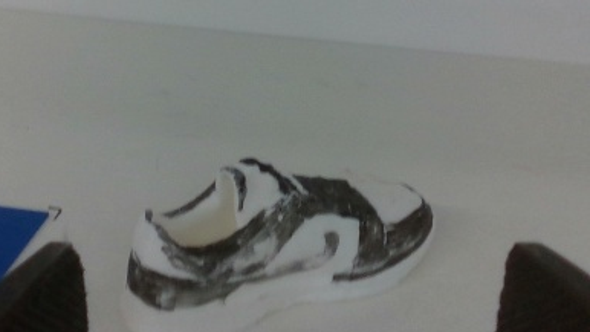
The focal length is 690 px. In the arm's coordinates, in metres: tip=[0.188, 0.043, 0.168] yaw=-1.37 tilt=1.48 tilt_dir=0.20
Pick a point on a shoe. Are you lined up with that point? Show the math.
Shoe: at (282, 239)
Spot straight below the gripper: below the image
Offset right in the image ~ 0.005 m
Offset up in the image ~ 0.180 m
Image right, in the arm's axes = (cos(yaw), sin(yaw)) = (cos(-1.37), sin(-1.37)) = (0.199, -0.980)
Image up, in the arm's axes = (-sin(yaw), cos(yaw)) = (0.980, 0.199)
Move = offset right * image right + offset up * image up = 0.005 * (0.199, -0.980) + 0.180 * (0.980, 0.199) = (0.177, 0.031) m
Goal = tip + move = (0.188, 0.043) + (0.177, 0.031) = (0.365, 0.074) m
Length of the move = sqrt(0.177**2 + 0.031**2) = 0.180 m
Lined up (within 0.02 m)? 0.180 >= 0.02, so no
